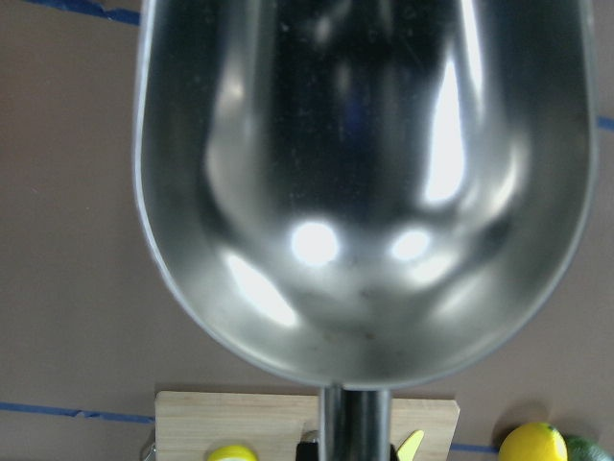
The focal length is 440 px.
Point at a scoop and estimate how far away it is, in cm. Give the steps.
Pixel: (366, 173)
Opposite edges: (145, 230), (579, 230)
Apparent span = 579 − 145 = 434 px
True span ≈ 13.9 cm
Depth = focal length × true span / apparent span = 440 × 13.9 / 434 = 14.1 cm
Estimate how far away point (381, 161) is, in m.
0.137
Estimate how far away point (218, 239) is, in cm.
13.4
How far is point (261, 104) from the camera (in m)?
0.137
